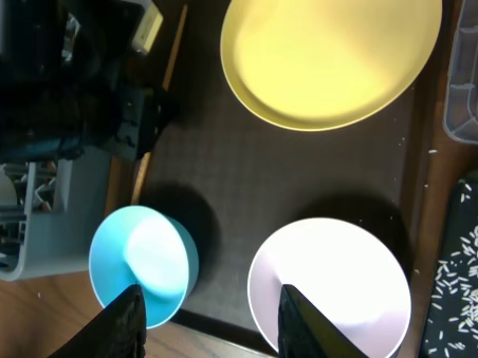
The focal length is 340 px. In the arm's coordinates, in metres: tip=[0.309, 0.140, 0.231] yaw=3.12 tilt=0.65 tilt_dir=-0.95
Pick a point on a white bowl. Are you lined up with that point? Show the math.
White bowl: pixel (322, 255)
Going straight down, the gripper lands at: (315, 248)
Gap right in the picture ≈ 0.004 m
Gap up in the picture ≈ -0.006 m
Picture right, in the arm's axes = (cos(yaw), sin(yaw)) = (cos(3.12), sin(3.12)) = (-1.000, 0.022)
Picture up, in the arm's axes = (-sin(yaw), cos(yaw)) = (-0.022, -1.000)
Move = gap right * picture right + gap up * picture up = 0.004 * (-1.000, 0.022) + (-0.006) * (-0.022, -1.000) = (-0.004, 0.006) m
New position = tip + move = (0.309, 0.140) + (-0.004, 0.006) = (0.305, 0.146) m
Distance to move = sqrt((-0.004)^2 + 0.006^2) = 0.007 m
Lined up (within 0.02 m)? 0.007 < 0.02, so yes
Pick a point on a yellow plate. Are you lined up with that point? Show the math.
Yellow plate: pixel (324, 57)
Going straight down, the gripper lands at: (315, 248)
Gap right in the picture ≈ 0.008 m
Gap up in the picture ≈ 0.174 m
Picture right, in the arm's axes = (cos(yaw), sin(yaw)) = (cos(3.12), sin(3.12)) = (-1.000, 0.022)
Picture up, in the arm's axes = (-sin(yaw), cos(yaw)) = (-0.022, -1.000)
Move = gap right * picture right + gap up * picture up = 0.008 * (-1.000, 0.022) + 0.174 * (-0.022, -1.000) = (-0.012, -0.174) m
New position = tip + move = (0.309, 0.140) + (-0.012, -0.174) = (0.297, -0.034) m
Distance to move = sqrt((-0.012)^2 + (-0.174)^2) = 0.174 m
Lined up (within 0.02 m)? 0.174 >= 0.02, so no
